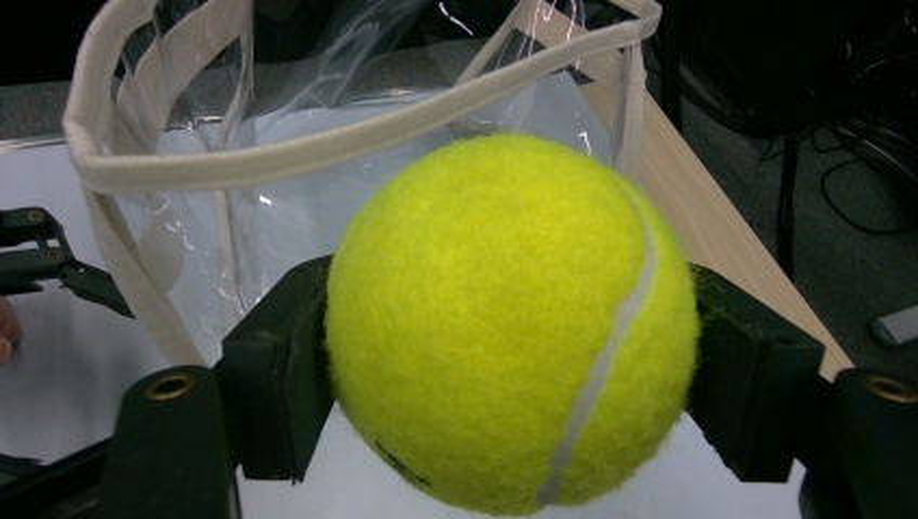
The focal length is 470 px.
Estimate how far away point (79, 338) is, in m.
0.295
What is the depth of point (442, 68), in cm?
38.2
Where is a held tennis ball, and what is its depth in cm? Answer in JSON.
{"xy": [509, 325], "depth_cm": 4.9}
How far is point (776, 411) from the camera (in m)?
0.066
